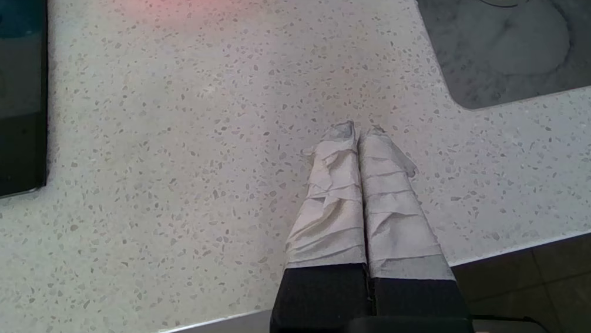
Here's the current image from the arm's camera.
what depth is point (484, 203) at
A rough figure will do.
Around 26cm
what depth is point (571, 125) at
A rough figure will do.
Around 27cm
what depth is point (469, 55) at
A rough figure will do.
Around 29cm
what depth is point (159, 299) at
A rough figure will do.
Around 25cm
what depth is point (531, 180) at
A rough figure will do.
Around 26cm
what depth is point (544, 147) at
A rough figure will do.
Around 27cm
